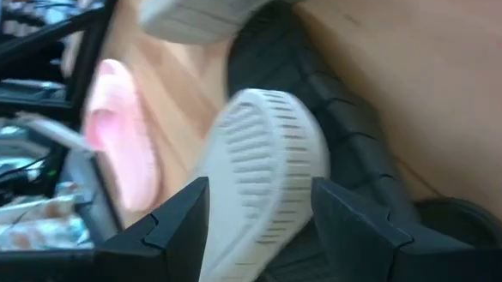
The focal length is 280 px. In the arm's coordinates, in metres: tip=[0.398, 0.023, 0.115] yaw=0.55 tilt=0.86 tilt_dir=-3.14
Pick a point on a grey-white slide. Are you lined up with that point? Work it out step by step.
Grey-white slide: at (265, 156)
Spot straight below the gripper: (296, 185)
Gap right in the picture ≈ -0.017 m
Gap up in the picture ≈ 0.013 m
Picture right, in the arm's axes = (cos(yaw), sin(yaw)) = (cos(0.55), sin(0.55)) = (0.853, 0.523)
Picture up, in the arm's axes = (-sin(yaw), cos(yaw)) = (-0.523, 0.853)
Move = gap right × picture right + gap up × picture up = -0.017 × (0.853, 0.523) + 0.013 × (-0.523, 0.853) = (-0.021, 0.002) m
Target = tip + move = (0.398, 0.023) + (-0.021, 0.002) = (0.377, 0.025) m
Length of the move = √((-0.021)² + 0.002²) = 0.021 m
Lined up (within 0.02 m)? 0.021 ≥ 0.02, so no
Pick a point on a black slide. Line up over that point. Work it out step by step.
Black slide: at (277, 62)
Spot straight below the gripper: (296, 185)
Gap right in the picture ≈ -0.046 m
Gap up in the picture ≈ 0.078 m
Picture right, in the arm's axes = (cos(yaw), sin(yaw)) = (cos(0.55), sin(0.55)) = (0.853, 0.523)
Picture up, in the arm's axes = (-sin(yaw), cos(yaw)) = (-0.523, 0.853)
Move = gap right × picture right + gap up × picture up = -0.046 × (0.853, 0.523) + 0.078 × (-0.523, 0.853) = (-0.080, 0.042) m
Target = tip + move = (0.398, 0.023) + (-0.080, 0.042) = (0.318, 0.065) m
Length of the move = √((-0.080)² + 0.042²) = 0.090 m
Lined up already (within 0.02 m)? 0.090 ≥ 0.02, so no
